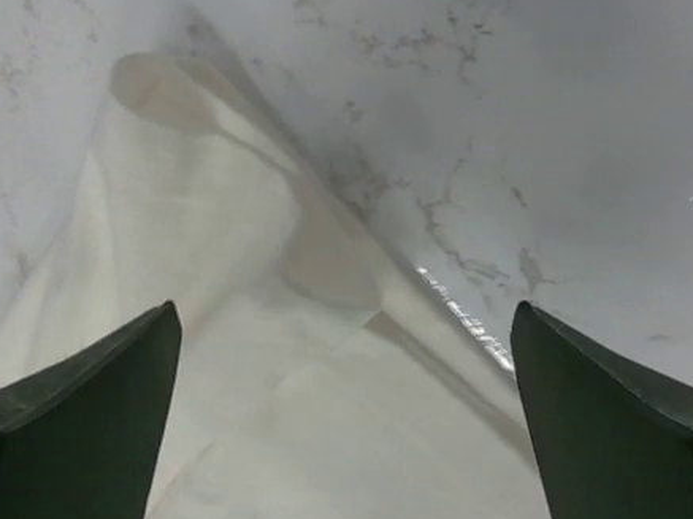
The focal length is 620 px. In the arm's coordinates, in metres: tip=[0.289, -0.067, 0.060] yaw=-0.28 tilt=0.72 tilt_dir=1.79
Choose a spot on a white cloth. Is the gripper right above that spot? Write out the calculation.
White cloth: at (246, 475)
Where the gripper would land: (405, 267)
Gap right in the image ≈ -0.064 m
Gap up in the image ≈ -0.092 m
Image right, in the arm's axes = (cos(yaw), sin(yaw)) = (cos(-0.28), sin(-0.28)) = (0.961, -0.276)
Image up, in the arm's axes = (-sin(yaw), cos(yaw)) = (0.276, 0.961)
Move = gap right * image right + gap up * image up = -0.064 * (0.961, -0.276) + (-0.092) * (0.276, 0.961) = (-0.087, -0.071) m
Target = tip + move = (0.289, -0.067) + (-0.087, -0.071) = (0.202, -0.138) m
Distance to move = sqrt((-0.087)^2 + (-0.071)^2) = 0.112 m
Lined up (within 0.02 m)? 0.112 >= 0.02, so no
